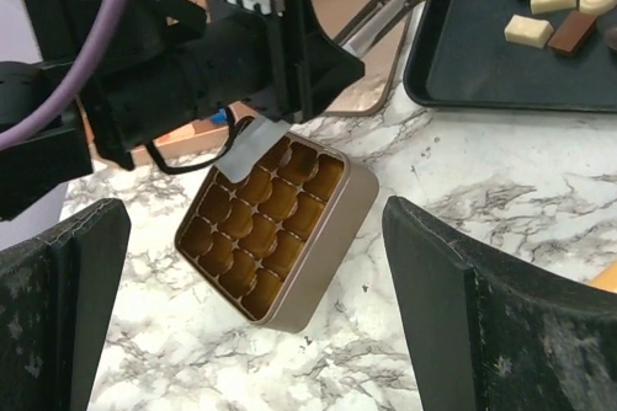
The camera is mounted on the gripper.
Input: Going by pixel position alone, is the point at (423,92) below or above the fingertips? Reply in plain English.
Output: The point at (423,92) appears above the fingertips in the photo.
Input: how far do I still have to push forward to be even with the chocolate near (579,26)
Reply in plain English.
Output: Ignoring sideways offset, the chocolate near (579,26) is ahead of the fingertips along the tool axis by 10.0in.
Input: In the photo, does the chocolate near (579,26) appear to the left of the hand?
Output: nope
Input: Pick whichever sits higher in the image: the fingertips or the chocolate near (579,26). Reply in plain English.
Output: The chocolate near (579,26) is higher in the image.
